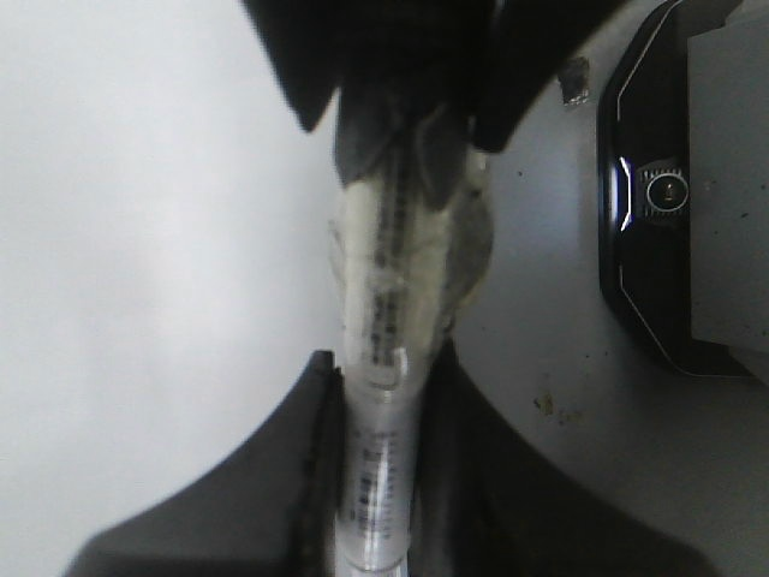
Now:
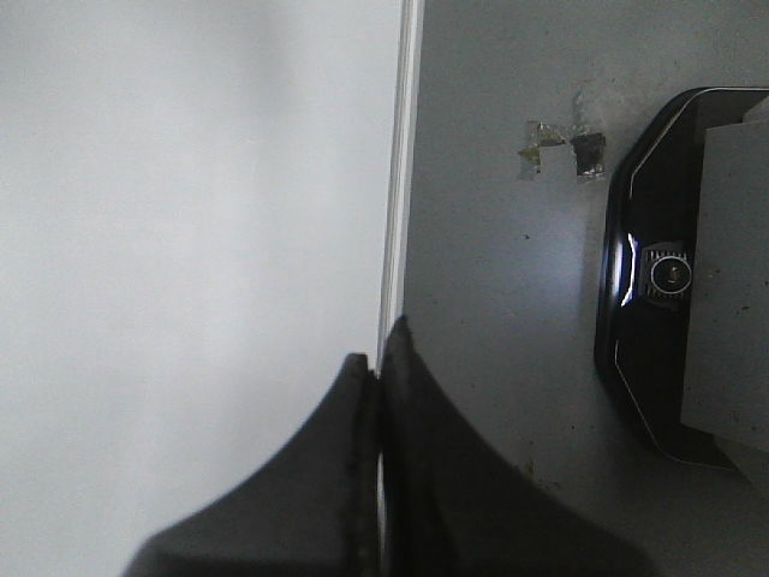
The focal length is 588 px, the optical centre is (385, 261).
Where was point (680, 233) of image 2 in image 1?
[672, 149]
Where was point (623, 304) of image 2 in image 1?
[623, 228]
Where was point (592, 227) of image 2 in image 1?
[585, 155]
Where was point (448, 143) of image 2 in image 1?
hidden
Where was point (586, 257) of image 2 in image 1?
[582, 187]
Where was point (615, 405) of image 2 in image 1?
[626, 329]
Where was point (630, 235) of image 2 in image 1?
[622, 157]
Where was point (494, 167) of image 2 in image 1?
hidden
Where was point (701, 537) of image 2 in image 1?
[724, 445]
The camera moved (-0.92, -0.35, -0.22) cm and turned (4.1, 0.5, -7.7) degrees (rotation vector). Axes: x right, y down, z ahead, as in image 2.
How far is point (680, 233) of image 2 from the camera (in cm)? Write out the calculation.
In image 1: (672, 149)
Lens distortion: small
Corrected for the turn = (672, 149) rotated by (-4.1, -0.5, 7.7) degrees = (673, 231)
Disparity in x = 673 - 680 = -7 px, too small to triangulate
Depth ≈ 80.2 cm
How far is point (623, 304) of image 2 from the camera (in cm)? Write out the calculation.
In image 1: (623, 228)
Lens distortion: small
Corrected for the turn = (623, 228) rotated by (-4.1, -0.5, 7.7) degrees = (617, 302)
Disparity in x = 617 - 623 = -6 px, too small to triangulate
Depth ≈ 88.3 cm
